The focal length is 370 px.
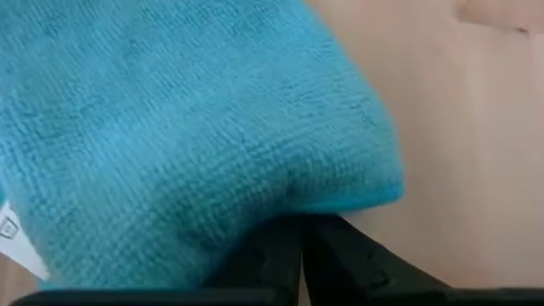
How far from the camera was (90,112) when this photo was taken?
0.09 meters

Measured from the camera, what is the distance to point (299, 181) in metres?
0.08

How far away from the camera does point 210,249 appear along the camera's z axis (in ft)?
0.26

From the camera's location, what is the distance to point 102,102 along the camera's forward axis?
90 mm

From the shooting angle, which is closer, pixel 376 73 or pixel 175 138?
pixel 175 138

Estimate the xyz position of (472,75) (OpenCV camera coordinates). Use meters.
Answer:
(0.065, -0.025, 0.119)

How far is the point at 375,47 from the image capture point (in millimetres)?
115

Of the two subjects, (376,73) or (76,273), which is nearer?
(76,273)

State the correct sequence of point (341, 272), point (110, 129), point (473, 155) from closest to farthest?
point (341, 272), point (110, 129), point (473, 155)

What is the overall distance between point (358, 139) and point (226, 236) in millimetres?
39

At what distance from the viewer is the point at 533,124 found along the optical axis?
0.388ft

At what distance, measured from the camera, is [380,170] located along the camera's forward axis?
9.0 centimetres

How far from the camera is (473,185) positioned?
109 millimetres

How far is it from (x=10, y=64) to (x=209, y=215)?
63 millimetres

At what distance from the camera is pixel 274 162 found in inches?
3.25

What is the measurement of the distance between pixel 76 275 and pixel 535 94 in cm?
14.3

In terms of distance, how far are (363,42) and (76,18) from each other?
83 mm

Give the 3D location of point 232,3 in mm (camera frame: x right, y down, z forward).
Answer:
(-11, -43, 104)

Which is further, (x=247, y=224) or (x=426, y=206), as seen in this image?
(x=426, y=206)

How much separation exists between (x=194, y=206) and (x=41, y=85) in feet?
0.16

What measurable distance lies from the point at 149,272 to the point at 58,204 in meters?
0.03

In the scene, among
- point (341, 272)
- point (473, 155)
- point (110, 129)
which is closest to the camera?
point (341, 272)

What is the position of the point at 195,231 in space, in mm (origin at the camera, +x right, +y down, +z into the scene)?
(-17, 17, 80)
